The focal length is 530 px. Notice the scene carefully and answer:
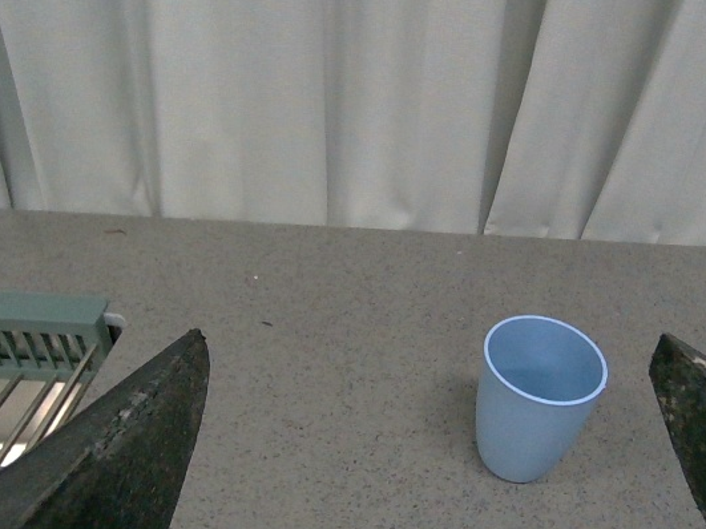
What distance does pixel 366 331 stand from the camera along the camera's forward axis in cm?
51.0

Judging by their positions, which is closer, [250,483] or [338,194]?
[250,483]

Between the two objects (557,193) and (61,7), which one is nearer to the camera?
(61,7)

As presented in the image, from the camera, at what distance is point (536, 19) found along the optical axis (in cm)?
52.6

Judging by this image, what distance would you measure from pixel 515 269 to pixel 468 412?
0.23 metres

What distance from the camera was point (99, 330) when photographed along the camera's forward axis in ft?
1.67

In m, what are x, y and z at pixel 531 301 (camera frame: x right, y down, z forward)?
(0.190, 0.039, 0.558)

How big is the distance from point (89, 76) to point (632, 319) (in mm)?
636

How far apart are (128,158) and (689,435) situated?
0.67 metres

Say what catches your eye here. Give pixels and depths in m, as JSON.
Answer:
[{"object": "grey-green slatted rack", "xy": [27, 324], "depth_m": 0.502}, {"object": "blue cup", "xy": [537, 412], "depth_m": 0.316}]

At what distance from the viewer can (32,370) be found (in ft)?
1.72

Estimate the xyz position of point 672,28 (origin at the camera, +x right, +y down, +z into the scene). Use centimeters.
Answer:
(31.8, -23.5, 50.5)

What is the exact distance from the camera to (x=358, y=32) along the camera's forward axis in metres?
0.54

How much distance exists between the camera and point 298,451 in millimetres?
401

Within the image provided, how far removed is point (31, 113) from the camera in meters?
0.59

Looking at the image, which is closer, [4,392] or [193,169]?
[4,392]

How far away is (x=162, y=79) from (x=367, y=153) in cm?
23.6

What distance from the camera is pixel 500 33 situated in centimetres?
52.1
